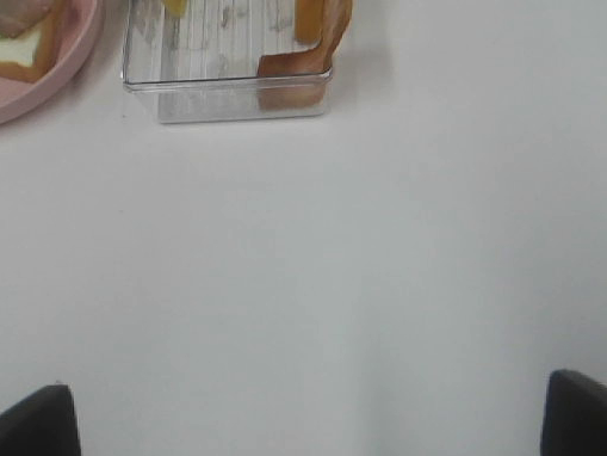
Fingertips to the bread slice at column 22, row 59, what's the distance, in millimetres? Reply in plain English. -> The bread slice at column 22, row 59 sits 389 mm from the gripper's fingertips.
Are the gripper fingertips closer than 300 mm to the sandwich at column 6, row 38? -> no
